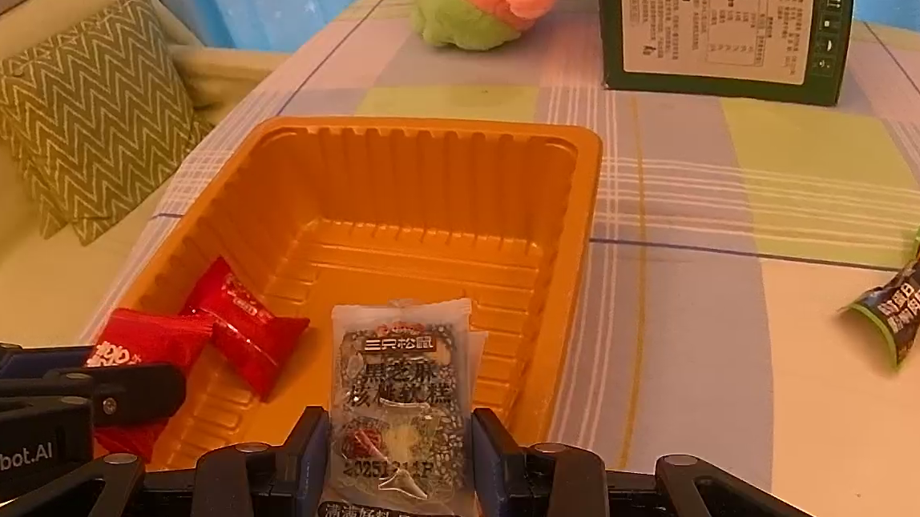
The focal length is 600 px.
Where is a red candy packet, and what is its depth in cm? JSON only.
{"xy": [250, 337], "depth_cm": 29.6}
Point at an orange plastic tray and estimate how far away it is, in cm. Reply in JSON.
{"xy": [321, 214], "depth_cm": 39.4}
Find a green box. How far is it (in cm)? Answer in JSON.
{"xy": [731, 4], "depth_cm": 35.7}
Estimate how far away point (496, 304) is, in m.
0.32
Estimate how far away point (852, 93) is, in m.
0.39
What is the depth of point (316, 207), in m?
0.39
